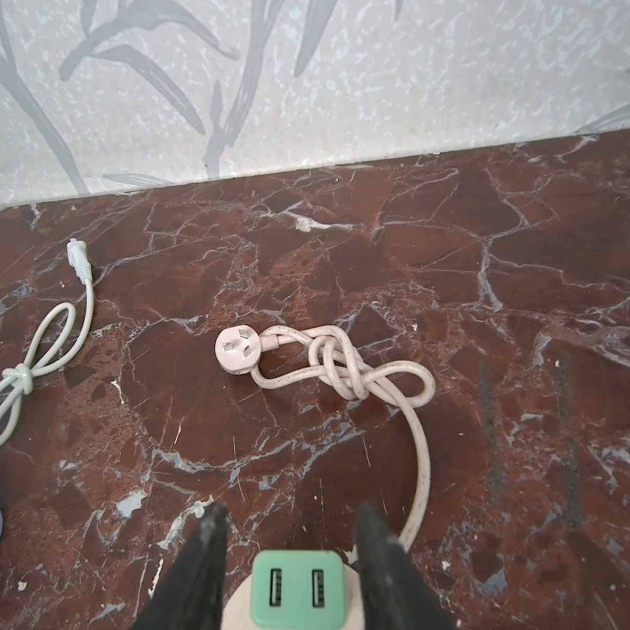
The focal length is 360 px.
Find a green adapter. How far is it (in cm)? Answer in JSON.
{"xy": [297, 580], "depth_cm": 15.1}
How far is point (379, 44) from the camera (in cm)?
38.9
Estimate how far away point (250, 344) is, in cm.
27.9
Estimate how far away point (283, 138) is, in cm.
46.6
